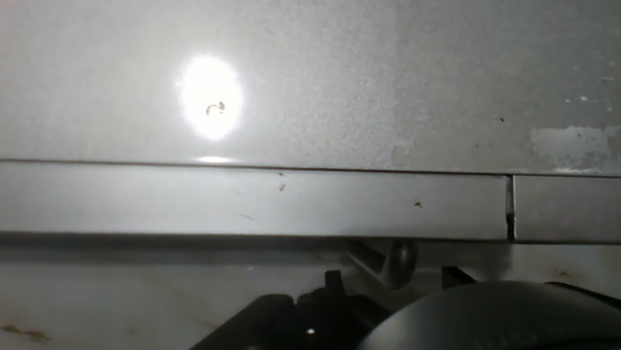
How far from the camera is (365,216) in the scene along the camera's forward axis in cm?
15.2

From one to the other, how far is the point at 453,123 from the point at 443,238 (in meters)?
0.041

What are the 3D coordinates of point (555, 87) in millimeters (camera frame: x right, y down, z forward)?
(87, -33, 160)

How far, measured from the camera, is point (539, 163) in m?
0.158

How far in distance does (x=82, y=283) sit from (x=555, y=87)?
0.399 metres

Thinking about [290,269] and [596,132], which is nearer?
[596,132]

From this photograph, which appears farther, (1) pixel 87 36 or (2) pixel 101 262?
(2) pixel 101 262

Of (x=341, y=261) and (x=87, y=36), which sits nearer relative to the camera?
(x=87, y=36)

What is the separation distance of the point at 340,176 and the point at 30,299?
0.371 meters

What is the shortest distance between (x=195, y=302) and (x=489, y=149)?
325 mm

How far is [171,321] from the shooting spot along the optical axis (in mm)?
400

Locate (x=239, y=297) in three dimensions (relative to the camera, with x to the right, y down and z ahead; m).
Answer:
(-0.072, 0.112, 0.406)

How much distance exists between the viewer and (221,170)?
14.9 centimetres

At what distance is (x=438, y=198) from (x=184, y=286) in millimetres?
311

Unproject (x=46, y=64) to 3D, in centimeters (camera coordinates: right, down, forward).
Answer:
(-8.9, -3.7, 14.5)

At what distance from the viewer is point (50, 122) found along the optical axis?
14.4 cm

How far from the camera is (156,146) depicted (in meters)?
0.147

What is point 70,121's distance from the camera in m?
0.145

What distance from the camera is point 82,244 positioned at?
397 millimetres

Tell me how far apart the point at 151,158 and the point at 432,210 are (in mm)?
98

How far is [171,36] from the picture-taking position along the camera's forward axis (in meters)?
0.149
